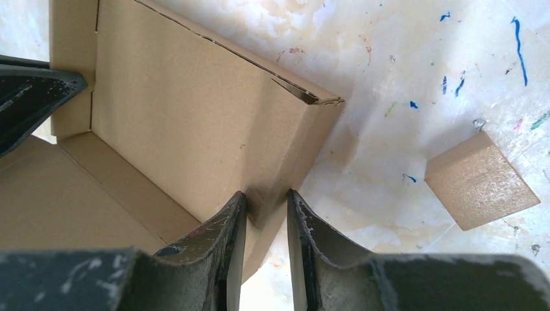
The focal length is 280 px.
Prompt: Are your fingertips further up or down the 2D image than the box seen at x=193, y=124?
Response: down

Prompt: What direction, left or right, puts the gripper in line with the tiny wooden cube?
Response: right

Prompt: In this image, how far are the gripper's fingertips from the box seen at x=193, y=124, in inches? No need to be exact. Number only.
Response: 3

